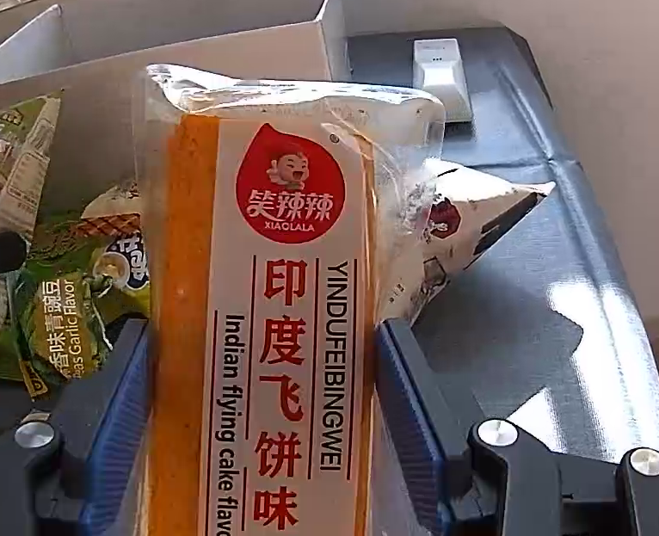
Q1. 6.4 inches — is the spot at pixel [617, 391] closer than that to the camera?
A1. no

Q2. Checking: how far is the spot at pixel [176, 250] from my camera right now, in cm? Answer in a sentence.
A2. In this image, the depth of the spot at pixel [176, 250] is roughly 11.8 centimeters.

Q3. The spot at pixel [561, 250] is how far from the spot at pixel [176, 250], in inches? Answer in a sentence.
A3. As the crow flies, the spot at pixel [176, 250] to the spot at pixel [561, 250] is 9.1 inches.

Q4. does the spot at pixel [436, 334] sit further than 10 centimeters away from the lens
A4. yes

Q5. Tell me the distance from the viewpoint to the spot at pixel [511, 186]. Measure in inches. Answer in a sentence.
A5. The camera sees the spot at pixel [511, 186] at a depth of 9.6 inches.

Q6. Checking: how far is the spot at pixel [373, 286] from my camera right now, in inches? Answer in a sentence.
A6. From the lens, the spot at pixel [373, 286] is about 4.9 inches away.

